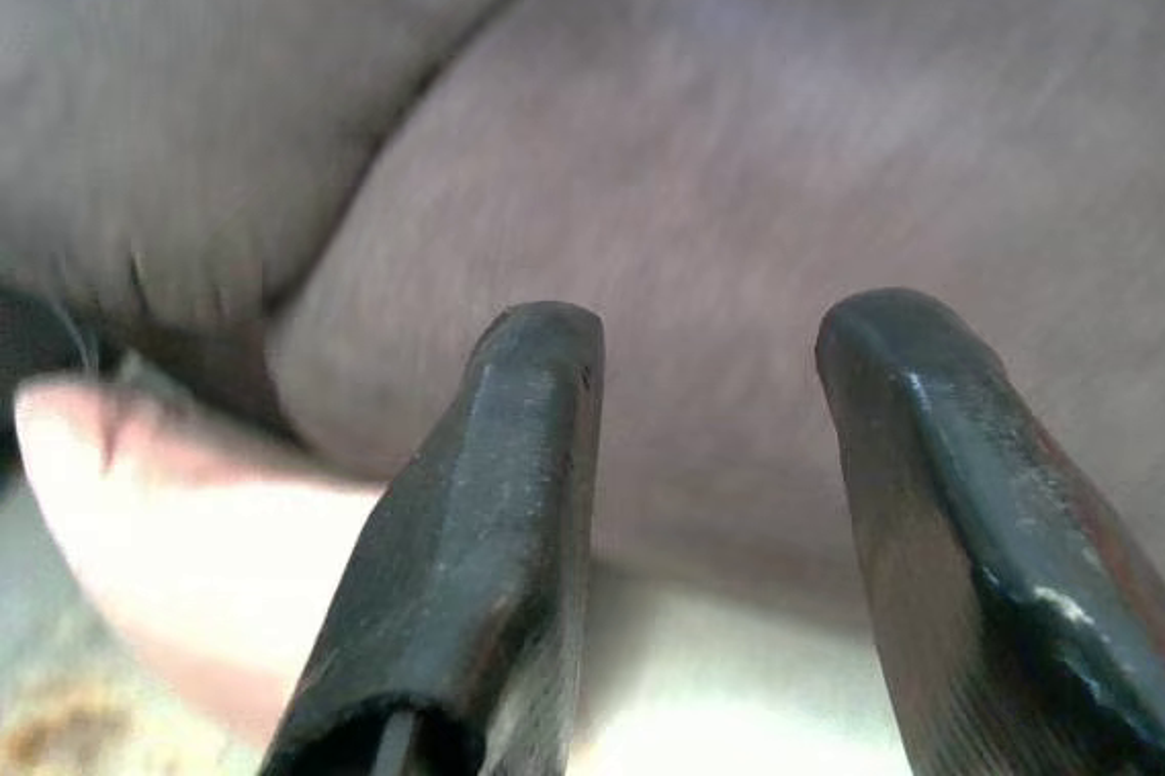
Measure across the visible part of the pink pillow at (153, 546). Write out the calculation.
True size ≈ 16.1 cm
Edge pixels: (116, 629), (213, 414)
Size in pixels = √((213 − 116)² + (629 − 414)²) = 236 px
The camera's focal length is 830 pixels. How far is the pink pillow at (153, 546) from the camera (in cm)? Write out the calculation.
Depth = focal length × true size ÷ size in pixels = 830 × 16.1 ÷ 236 = 56.6 cm
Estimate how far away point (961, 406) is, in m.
0.069
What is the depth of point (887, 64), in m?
0.453
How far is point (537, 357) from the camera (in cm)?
8.0
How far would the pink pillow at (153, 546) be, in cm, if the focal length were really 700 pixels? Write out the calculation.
Depth = focal length × true size ÷ size in pixels = 700 × 16.1 ÷ 236 = 47.8 cm
